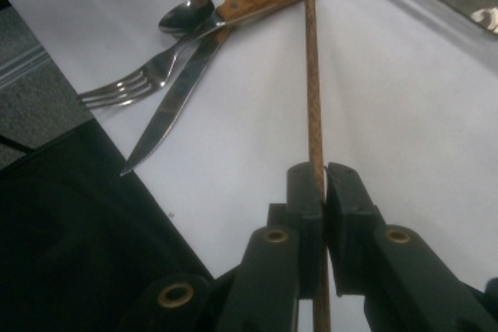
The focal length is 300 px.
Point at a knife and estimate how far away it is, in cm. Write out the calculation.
Pixel: (172, 105)
Edges: (133, 168), (218, 30)
Size in pixels = sqrt((218 - 133)**2 + (168 - 30)**2) = 162 px
Actual size ~ 10.8 cm
Distance from the camera = focal length * actual size / size in pixels = 300 * 10.8 / 162 = 20.0 cm
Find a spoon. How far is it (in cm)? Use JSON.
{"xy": [188, 21], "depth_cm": 20.9}
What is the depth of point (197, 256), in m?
0.159
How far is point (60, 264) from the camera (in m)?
0.191
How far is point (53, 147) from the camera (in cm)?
34.2
